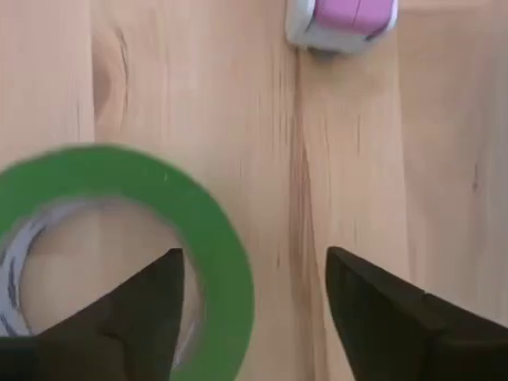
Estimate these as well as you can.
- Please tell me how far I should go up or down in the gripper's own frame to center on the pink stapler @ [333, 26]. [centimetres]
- The up/down offset of the pink stapler @ [333, 26] from the tool axis, in the gripper frame, is 7.0 cm up.
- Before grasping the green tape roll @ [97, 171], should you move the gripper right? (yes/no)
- no
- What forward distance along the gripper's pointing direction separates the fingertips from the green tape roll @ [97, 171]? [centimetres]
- Something like 3.1 cm.
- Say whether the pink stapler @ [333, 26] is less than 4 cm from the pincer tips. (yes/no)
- no
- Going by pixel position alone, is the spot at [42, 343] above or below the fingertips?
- In the photo, the spot at [42, 343] is below the fingertips.
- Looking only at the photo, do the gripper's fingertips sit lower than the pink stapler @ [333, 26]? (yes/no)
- Yes.
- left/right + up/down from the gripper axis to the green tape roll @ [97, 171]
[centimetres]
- It's 5.7 cm left and 2.0 cm up in the gripper's frame.
